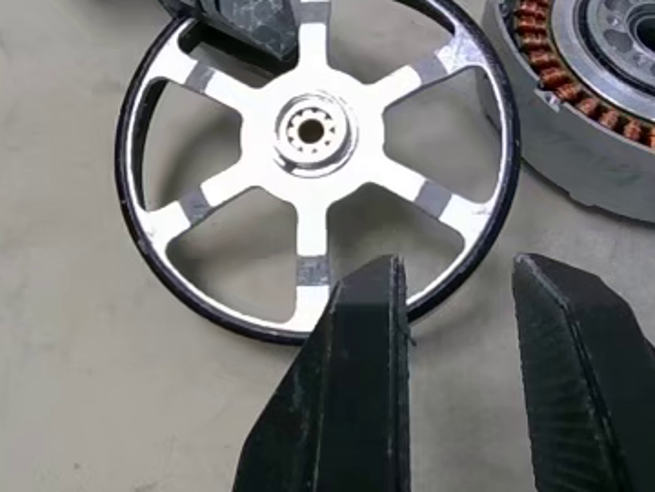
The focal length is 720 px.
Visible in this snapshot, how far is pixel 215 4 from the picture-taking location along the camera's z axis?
0.349 feet

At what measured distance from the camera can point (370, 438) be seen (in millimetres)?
55

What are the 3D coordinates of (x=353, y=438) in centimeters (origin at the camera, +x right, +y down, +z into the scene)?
(0.2, 1.4, 5.5)

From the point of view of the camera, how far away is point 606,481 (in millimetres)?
53

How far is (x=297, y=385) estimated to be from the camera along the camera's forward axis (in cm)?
6.6

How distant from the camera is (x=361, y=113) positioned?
0.345 feet

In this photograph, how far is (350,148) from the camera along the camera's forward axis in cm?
10.4

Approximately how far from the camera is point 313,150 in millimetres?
104

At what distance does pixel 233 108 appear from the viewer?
0.11m

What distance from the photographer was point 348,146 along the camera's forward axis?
0.341 feet

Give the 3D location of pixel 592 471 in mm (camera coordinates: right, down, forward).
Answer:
(20, 17, 55)

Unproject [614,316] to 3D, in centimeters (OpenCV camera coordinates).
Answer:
(2.6, 0.6, 6.5)
